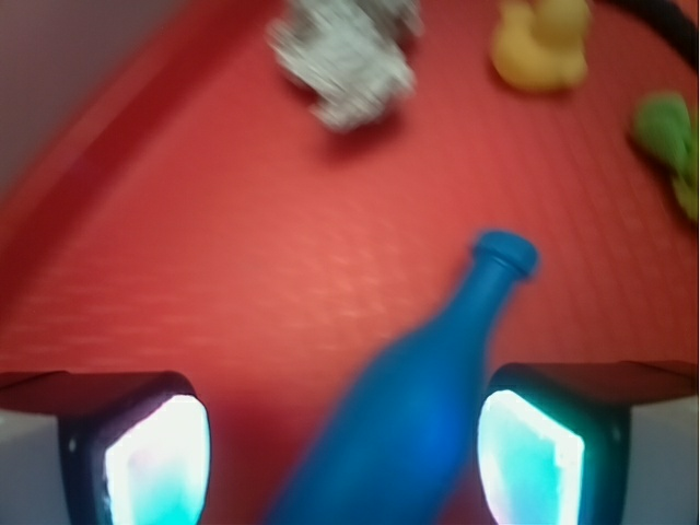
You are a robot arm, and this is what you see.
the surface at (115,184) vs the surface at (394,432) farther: the surface at (115,184)
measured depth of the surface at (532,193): 12.8 cm
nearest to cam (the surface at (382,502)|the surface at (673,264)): the surface at (382,502)
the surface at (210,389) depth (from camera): 11.8 cm
